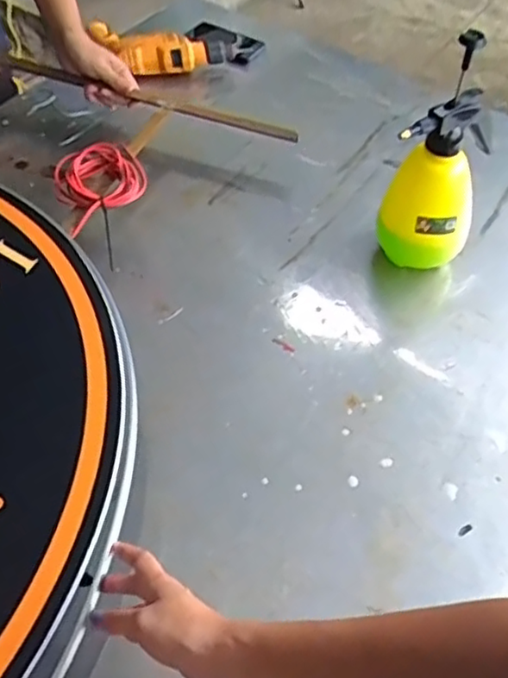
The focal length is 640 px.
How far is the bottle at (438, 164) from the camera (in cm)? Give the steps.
Endpoints: (472, 29), (411, 267)
Actual size ≈ 35.4 cm
Size in pixels = √((472 - 411)² + (267 - 29)²) = 246 px
Depth = focal length × actual size / size in pixels = 640 × 35.4 / 246 = 92.1 cm
